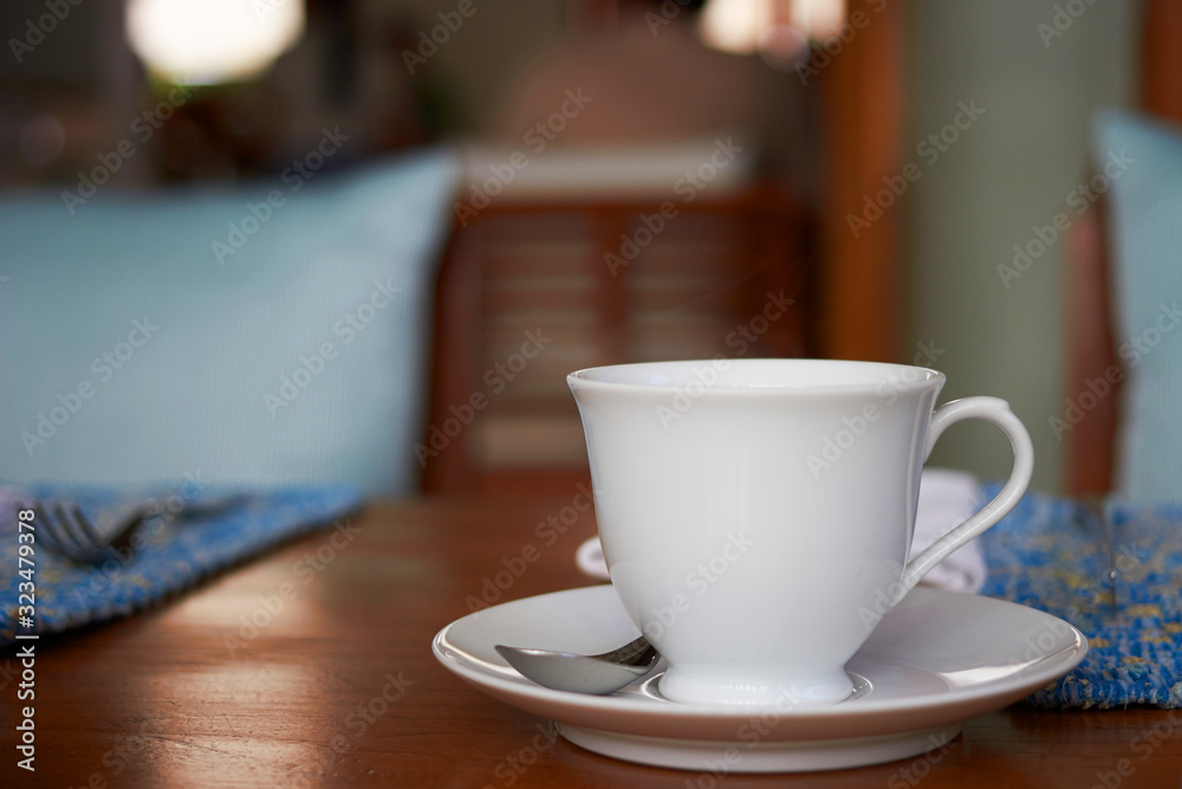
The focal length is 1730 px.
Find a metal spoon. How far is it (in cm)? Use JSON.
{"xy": [584, 666], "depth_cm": 40.4}
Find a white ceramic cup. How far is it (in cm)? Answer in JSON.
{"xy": [770, 512], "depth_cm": 39.8}
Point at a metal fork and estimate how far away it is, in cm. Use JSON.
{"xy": [117, 538], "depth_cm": 57.1}
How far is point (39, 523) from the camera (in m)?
0.558
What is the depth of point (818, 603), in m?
0.403
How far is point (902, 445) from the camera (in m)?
0.408
